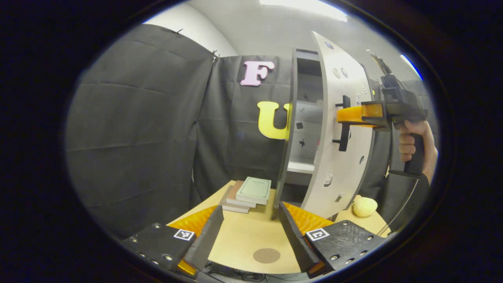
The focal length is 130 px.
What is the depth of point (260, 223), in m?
0.52
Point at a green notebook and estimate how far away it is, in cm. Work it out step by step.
Position in the image: (254, 191)
Opposite edges: (240, 187), (269, 193)
Size in pixels = sqrt((269 - 240)^2 + (193 - 187)^2) = 30 px
Real size: about 17.1 cm
Depth = focal length * real size / size in pixels = 130 * 17.1 / 30 = 74.1 cm
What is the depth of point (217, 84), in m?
1.03
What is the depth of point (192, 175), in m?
1.07
